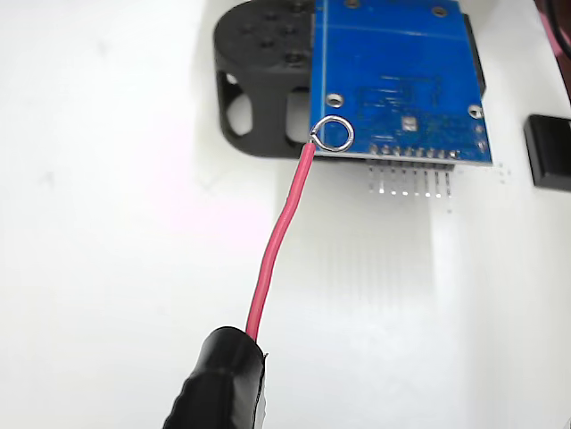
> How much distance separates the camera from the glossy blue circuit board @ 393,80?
Roughly 0.305 m.
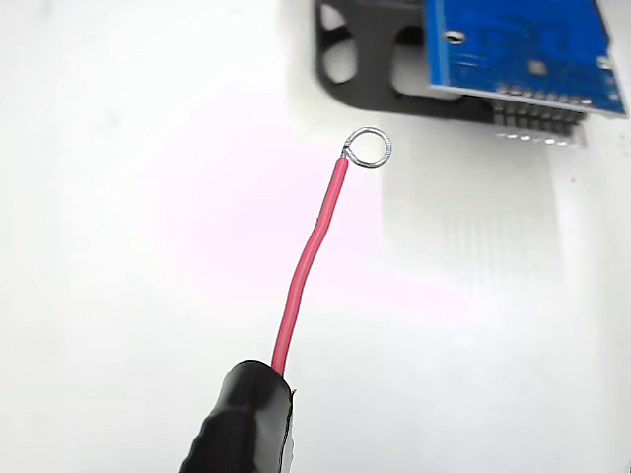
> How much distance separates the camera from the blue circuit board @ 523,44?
Roughly 0.283 m.
